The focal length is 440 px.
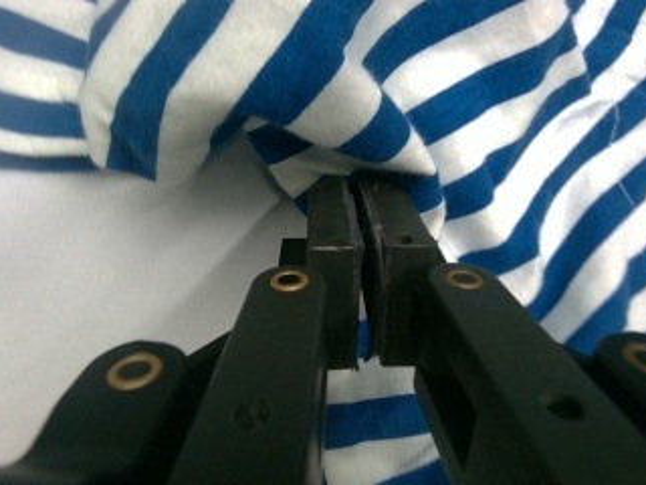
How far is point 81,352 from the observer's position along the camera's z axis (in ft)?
0.314

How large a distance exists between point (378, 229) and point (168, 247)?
0.165 ft

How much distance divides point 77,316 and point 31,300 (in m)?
0.011

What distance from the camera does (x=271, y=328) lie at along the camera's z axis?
0.065 metres

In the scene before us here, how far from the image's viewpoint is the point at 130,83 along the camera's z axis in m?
0.083

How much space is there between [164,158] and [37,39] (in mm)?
45

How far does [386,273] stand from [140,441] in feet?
0.157

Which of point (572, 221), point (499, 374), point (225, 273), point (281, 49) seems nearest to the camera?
point (499, 374)

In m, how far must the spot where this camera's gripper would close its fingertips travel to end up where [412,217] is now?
0.021

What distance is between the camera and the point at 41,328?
0.314 feet

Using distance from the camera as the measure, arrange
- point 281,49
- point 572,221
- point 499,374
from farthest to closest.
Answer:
point 572,221
point 281,49
point 499,374

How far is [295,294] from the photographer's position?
7.3 cm

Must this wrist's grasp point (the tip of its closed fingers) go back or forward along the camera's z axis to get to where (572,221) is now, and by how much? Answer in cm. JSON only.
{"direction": "forward", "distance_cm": 2.7}

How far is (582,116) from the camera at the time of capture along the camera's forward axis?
14.1 centimetres

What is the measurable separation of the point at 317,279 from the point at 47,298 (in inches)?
2.51

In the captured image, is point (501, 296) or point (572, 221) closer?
point (501, 296)

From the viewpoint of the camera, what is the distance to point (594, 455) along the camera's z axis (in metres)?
0.045

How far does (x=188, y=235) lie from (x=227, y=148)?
0.080 feet

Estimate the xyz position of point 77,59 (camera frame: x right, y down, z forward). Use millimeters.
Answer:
(-59, -44, 105)

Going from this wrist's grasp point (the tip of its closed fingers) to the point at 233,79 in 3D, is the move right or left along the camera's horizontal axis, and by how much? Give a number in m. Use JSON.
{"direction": "left", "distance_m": 0.023}

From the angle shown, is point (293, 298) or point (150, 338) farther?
point (150, 338)

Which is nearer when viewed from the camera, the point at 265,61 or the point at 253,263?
the point at 265,61

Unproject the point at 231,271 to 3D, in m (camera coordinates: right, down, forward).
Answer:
(-0.022, 0.007, 0.104)

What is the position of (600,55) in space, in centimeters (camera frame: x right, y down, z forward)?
(9.7, -6.5, 15.0)

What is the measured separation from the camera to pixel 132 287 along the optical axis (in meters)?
0.100

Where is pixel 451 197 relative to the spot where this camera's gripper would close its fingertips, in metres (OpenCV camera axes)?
(0.028, -0.008, 0.010)

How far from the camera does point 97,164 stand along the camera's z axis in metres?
0.098
